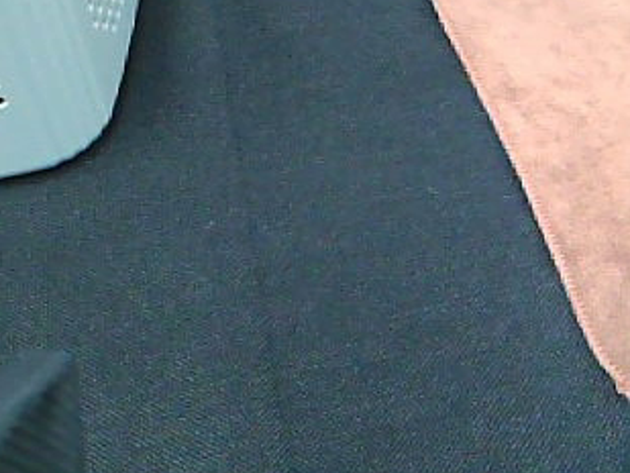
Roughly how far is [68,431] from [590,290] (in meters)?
0.333

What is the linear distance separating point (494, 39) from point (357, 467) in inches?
9.16

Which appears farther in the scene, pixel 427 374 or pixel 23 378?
pixel 427 374

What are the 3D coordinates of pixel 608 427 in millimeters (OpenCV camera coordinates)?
(109, 70, 376)

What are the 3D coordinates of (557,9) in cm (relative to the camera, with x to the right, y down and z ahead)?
(12.5, -11.7, 50.9)

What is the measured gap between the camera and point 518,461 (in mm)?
368

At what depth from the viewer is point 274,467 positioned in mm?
373

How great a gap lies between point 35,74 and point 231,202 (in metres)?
0.098

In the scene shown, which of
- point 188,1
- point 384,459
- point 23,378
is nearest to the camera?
point 23,378

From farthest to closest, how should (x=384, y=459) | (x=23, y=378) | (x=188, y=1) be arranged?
(x=188, y=1), (x=384, y=459), (x=23, y=378)

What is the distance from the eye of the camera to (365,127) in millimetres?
458

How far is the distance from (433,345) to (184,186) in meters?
0.132

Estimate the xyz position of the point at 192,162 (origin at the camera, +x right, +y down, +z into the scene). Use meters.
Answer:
(-0.055, -0.034, 0.453)

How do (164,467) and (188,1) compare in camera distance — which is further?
(188,1)

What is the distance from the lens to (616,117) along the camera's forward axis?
471 mm

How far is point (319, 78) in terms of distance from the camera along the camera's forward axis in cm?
47.8

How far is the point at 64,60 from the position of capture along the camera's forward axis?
40.2 cm

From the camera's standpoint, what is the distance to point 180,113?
0.471m

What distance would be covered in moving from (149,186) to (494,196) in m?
0.152

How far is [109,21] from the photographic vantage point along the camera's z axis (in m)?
0.431

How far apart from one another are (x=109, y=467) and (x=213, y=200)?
121mm

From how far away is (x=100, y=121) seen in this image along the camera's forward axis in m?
0.442
